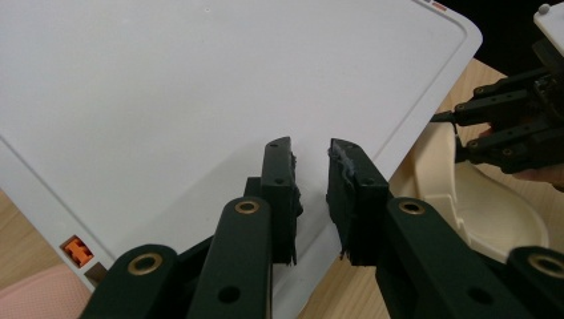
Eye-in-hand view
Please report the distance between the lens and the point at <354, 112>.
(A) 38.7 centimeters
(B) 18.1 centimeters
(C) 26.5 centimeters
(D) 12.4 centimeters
D
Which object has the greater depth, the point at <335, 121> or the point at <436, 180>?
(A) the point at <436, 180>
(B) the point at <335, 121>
A
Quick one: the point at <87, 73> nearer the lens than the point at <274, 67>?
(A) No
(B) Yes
B
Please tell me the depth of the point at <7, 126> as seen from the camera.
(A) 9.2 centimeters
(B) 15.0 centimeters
A
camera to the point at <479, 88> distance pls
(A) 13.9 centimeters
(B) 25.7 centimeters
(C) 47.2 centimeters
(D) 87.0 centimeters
B
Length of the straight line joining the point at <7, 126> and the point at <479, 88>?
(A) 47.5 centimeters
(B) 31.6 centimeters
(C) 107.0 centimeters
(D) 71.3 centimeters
B
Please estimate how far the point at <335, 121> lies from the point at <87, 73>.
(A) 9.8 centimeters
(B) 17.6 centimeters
A
